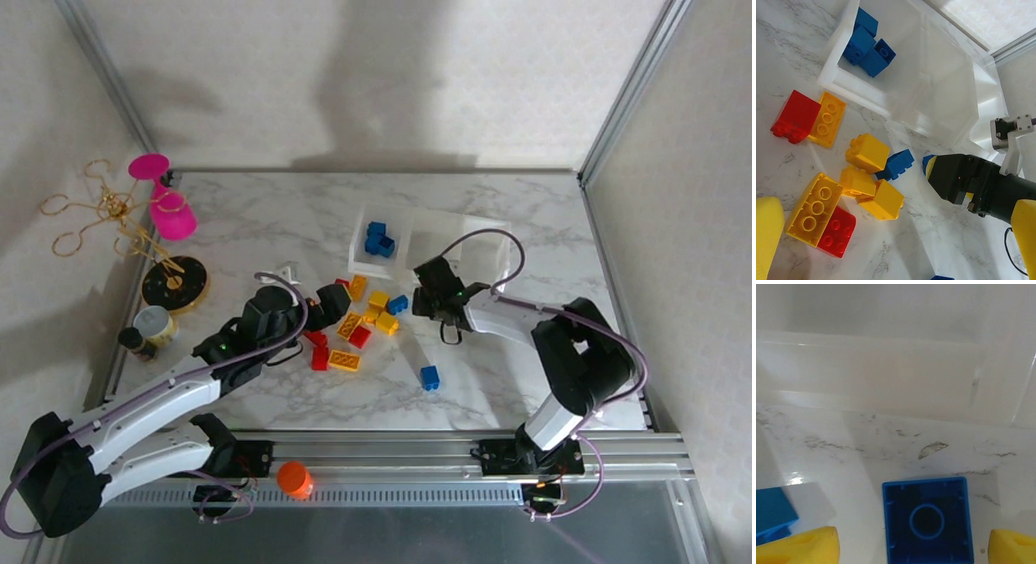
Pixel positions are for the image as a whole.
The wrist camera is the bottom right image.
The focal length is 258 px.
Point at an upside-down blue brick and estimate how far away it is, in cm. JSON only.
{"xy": [928, 522], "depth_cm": 9.9}
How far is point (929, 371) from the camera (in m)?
0.08
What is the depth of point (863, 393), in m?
0.09
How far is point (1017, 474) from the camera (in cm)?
11.4
